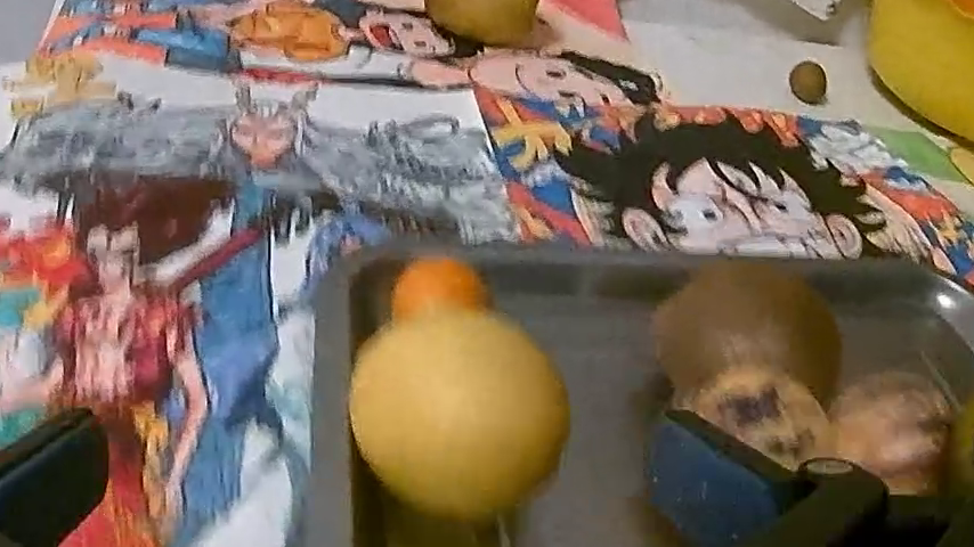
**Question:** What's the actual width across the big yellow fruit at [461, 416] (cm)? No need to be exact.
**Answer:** 5 centimetres.

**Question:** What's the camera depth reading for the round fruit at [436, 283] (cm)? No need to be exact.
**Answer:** 27 centimetres.

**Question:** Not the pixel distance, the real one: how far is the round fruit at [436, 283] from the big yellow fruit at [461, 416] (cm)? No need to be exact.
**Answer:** 7 centimetres.

